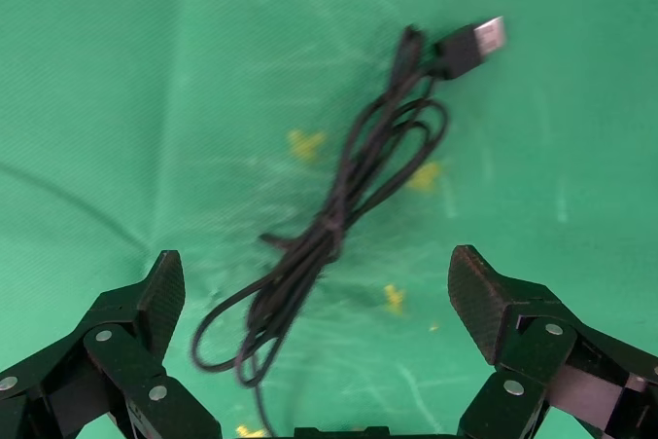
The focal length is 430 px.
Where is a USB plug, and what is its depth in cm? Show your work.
Location: (462, 51)
Endpoints: (461, 29), (480, 63)
Span in pixels = √((480 - 461)² + (63 - 29)²) = 39 px
Real span ≈ 1.7 cm
Depth = focal length · real span / span in pixels = 430 · 1.7 / 39 = 18.7 cm
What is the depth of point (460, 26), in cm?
17.9
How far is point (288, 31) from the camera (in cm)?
17.2
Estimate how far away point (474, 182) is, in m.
0.197
